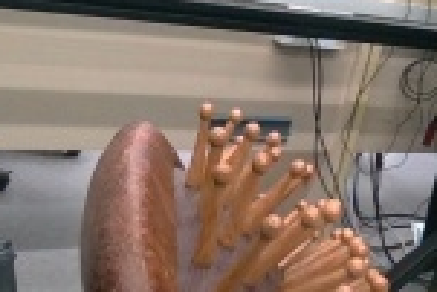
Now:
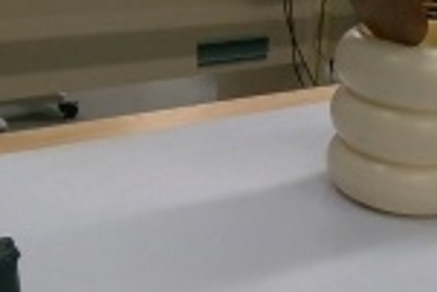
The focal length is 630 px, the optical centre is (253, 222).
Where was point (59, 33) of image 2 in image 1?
[54, 86]
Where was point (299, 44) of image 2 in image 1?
[323, 132]
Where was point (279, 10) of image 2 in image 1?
[307, 93]
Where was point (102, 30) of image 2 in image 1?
[104, 89]
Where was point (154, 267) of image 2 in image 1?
out of view
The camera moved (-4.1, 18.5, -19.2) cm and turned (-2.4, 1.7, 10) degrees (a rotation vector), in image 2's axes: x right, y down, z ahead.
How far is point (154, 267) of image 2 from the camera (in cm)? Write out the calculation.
Same point in image 1: out of view, so can't triangulate
Depth by eye ≈ 31.9 cm
